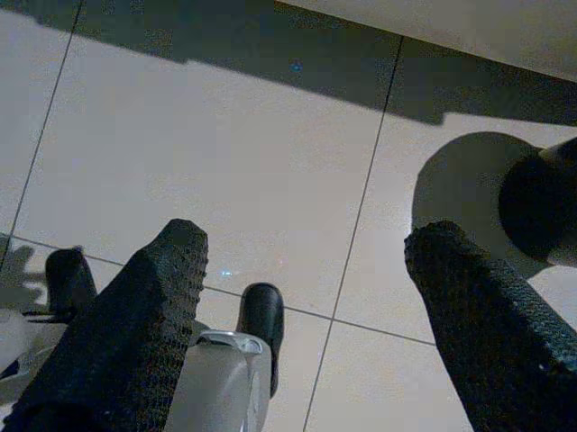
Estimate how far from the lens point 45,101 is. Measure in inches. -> 24.9in.
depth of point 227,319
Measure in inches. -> 24.4in.
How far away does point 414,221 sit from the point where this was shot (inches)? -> 24.4in.
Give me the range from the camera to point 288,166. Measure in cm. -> 63.3cm.
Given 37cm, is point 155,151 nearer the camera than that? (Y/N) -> N.
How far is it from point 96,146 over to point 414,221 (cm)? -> 56.4cm.
